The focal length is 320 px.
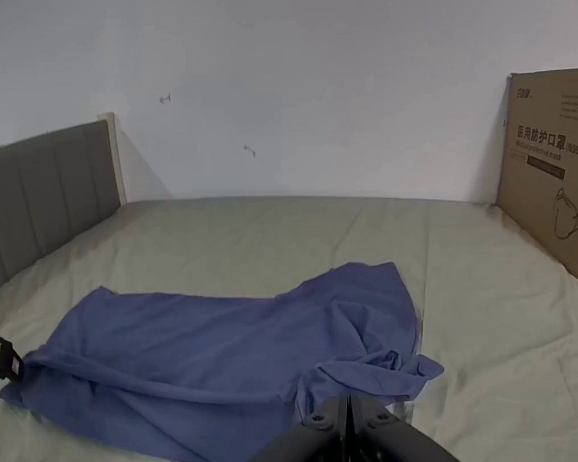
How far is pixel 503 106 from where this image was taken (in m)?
0.930

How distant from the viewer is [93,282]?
67.0cm

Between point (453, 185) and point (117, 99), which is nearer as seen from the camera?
point (453, 185)

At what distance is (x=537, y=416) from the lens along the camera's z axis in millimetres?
265

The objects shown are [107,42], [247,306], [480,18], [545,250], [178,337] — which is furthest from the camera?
[107,42]

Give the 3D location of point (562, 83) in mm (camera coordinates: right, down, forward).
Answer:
(687, -417, 588)

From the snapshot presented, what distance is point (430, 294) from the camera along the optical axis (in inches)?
21.24

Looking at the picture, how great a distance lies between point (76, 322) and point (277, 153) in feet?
2.814

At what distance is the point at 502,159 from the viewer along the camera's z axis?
0.992m

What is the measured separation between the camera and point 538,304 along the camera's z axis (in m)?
0.466

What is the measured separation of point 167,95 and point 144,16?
36.1 centimetres

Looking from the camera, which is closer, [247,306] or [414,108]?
[247,306]

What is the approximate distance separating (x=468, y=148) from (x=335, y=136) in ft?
1.581

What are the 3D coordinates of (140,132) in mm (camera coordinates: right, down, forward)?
(-617, -403, 1230)

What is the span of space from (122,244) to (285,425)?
750 millimetres

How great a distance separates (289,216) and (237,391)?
64.5 centimetres

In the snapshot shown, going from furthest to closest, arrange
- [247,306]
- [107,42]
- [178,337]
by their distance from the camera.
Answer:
[107,42] > [247,306] > [178,337]

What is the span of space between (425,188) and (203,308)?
0.899 m

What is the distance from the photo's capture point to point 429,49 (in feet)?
3.024

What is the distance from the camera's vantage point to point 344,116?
1.073 metres

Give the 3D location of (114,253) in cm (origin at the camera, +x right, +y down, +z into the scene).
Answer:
(-47.4, 5.2, 80.9)

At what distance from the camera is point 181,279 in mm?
655

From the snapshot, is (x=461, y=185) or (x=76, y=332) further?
(x=461, y=185)
